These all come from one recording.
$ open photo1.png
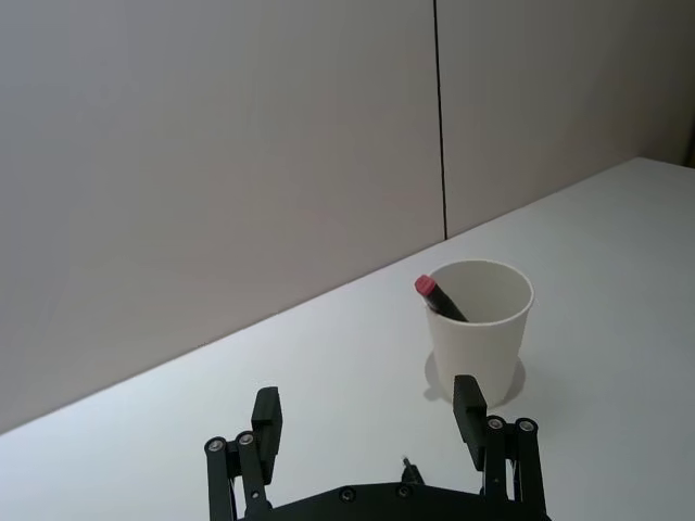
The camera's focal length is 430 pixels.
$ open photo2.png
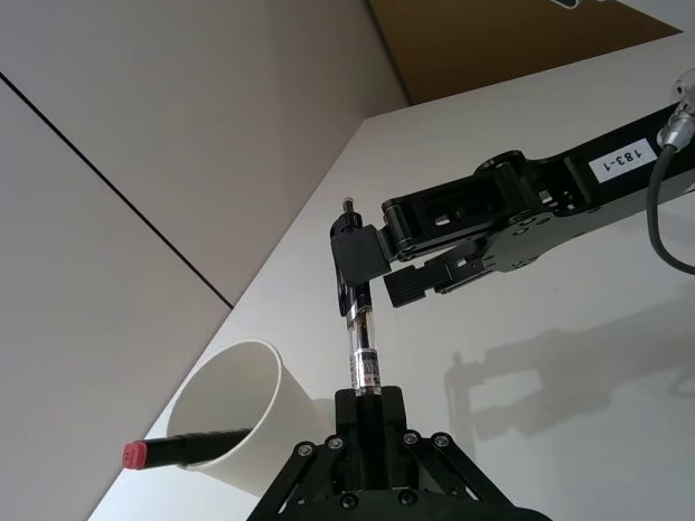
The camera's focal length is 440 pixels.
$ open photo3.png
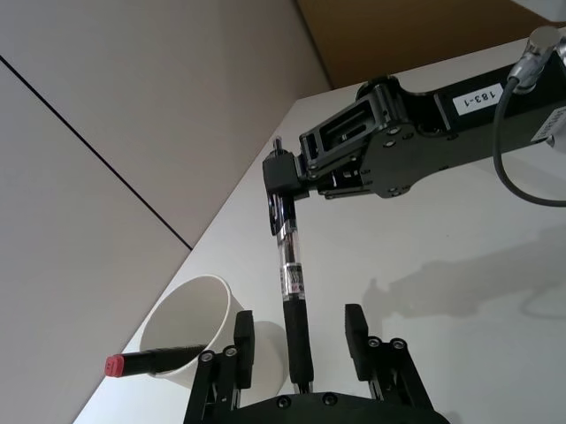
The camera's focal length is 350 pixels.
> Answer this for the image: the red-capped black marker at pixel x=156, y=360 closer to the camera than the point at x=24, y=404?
Yes.
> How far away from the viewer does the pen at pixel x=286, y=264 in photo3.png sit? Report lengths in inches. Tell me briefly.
Estimated at 7.2 in.
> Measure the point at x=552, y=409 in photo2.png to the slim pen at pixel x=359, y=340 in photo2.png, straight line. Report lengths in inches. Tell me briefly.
roughly 7.4 in
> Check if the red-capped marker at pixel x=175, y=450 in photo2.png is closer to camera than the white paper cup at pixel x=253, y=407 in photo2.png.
Yes.
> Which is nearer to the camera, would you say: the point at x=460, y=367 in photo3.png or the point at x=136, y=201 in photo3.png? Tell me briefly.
The point at x=460, y=367 in photo3.png is in front.
